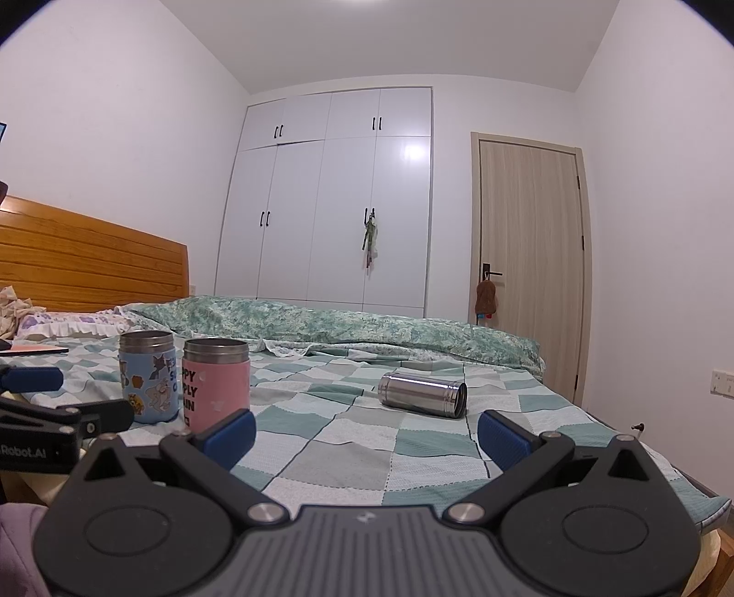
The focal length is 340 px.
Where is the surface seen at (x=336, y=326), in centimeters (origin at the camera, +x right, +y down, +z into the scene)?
(-10.9, -1.9, 118.4)

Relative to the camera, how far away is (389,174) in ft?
7.294

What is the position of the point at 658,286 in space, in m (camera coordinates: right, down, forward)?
(1.425, -0.225, 1.208)

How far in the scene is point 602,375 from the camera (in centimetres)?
179.0

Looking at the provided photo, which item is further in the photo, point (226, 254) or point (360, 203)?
point (226, 254)

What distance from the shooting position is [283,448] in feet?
1.100

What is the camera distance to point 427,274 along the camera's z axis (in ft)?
7.182

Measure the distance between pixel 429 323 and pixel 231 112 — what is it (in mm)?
2547

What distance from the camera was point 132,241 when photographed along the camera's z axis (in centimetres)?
156.5

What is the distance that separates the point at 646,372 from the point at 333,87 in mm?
2982

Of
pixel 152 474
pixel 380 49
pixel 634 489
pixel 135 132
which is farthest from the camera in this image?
pixel 380 49

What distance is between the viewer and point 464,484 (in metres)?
0.249

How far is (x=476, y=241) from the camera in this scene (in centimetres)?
211.8

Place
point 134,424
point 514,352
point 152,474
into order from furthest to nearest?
point 514,352
point 134,424
point 152,474

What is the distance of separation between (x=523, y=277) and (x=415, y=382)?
182.9cm

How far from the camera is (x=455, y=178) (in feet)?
7.000

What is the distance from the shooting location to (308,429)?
1.326ft

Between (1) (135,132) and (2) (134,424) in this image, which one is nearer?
(2) (134,424)

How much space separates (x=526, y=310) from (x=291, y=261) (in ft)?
5.426

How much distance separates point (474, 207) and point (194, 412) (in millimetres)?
2207

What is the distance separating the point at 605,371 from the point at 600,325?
0.306m

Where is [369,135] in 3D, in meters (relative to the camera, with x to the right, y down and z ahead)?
(0.017, -1.458, 2.246)

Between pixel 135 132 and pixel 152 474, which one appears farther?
pixel 135 132
